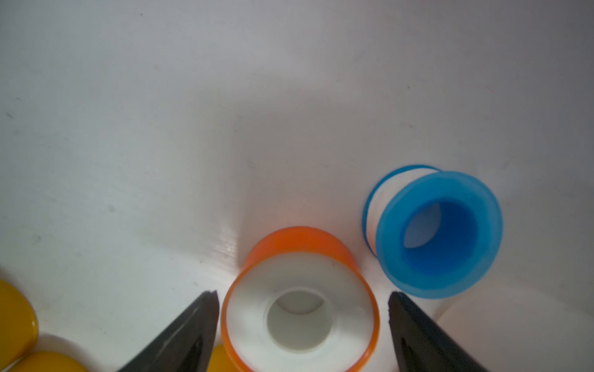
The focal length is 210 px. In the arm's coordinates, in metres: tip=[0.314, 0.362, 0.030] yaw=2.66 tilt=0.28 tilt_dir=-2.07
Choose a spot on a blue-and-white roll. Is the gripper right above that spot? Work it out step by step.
Blue-and-white roll: pixel (482, 226)
Spot straight below the gripper: (299, 273)
Error right in the picture ~ 0.079 m
Error up in the picture ~ 0.035 m
Picture right, in the arm's axes = (cos(yaw), sin(yaw)) = (cos(2.66), sin(2.66)) = (-0.886, 0.463)
Picture up, in the arm's axes = (-sin(yaw), cos(yaw)) = (-0.463, -0.886)
Move = error right * picture right + error up * picture up = 0.079 * (-0.886, 0.463) + 0.035 * (-0.463, -0.886) = (-0.086, 0.006) m
Goal = tip + move = (0.314, 0.362) + (-0.086, 0.006) = (0.228, 0.368) m
Length of the move = sqrt((-0.086)**2 + 0.006**2) = 0.086 m
Lined up (within 0.02 m)? 0.086 >= 0.02, so no
